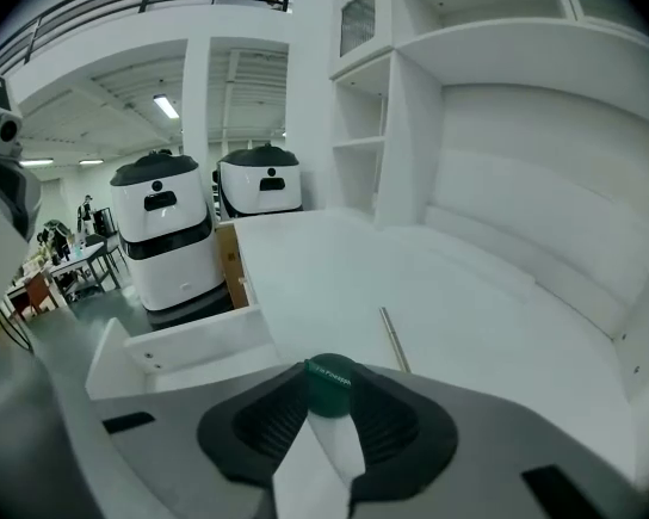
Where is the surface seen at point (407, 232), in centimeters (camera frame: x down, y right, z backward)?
(-8.3, 24.4, -50.3)

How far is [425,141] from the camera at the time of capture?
45.6cm

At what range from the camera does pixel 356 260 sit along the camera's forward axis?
328mm

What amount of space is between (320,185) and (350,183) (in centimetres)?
59.2

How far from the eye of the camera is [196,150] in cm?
132.7

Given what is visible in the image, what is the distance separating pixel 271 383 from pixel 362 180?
0.777 metres

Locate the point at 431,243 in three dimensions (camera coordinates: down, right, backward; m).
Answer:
(-0.044, 0.277, -0.429)

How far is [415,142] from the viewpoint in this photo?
0.443m

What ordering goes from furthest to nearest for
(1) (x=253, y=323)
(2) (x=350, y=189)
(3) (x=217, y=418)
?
(2) (x=350, y=189) → (1) (x=253, y=323) → (3) (x=217, y=418)

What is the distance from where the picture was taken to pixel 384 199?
480 mm

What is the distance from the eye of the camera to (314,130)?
46.08 inches

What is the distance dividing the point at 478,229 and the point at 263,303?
0.588 metres

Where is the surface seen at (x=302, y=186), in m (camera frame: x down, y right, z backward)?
(-0.622, -0.187, -1.485)

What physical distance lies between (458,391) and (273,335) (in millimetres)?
160

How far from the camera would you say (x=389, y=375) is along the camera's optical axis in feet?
0.274

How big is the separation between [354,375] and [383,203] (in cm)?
47.4

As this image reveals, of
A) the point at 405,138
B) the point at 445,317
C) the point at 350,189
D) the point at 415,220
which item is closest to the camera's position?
the point at 445,317

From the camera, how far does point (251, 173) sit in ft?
3.268

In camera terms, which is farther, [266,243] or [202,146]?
[202,146]

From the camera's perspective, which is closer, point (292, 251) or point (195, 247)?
point (292, 251)

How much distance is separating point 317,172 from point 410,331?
1.269m

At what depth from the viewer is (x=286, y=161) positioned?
111.0 cm

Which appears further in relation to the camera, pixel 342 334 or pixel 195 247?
pixel 195 247
